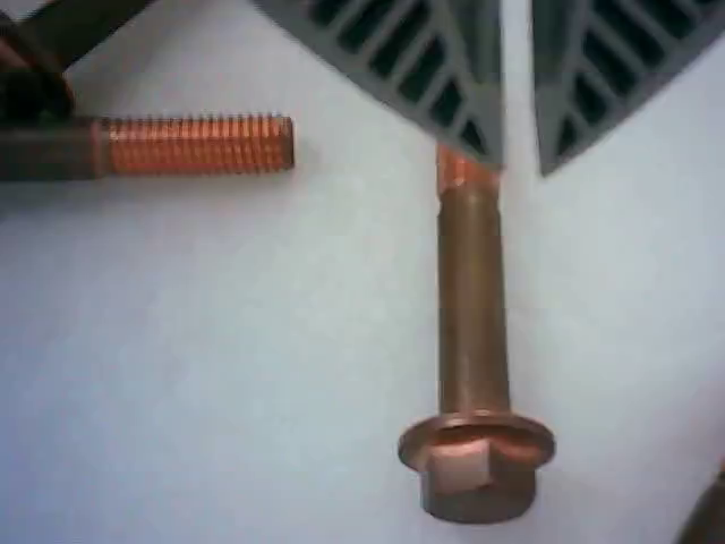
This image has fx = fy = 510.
Give me the range from the camera to the spot at column 79, row 214.
Answer: 0.160 meters.
Quick one: depth of the spot at column 59, row 194?
Answer: 0.157 meters.
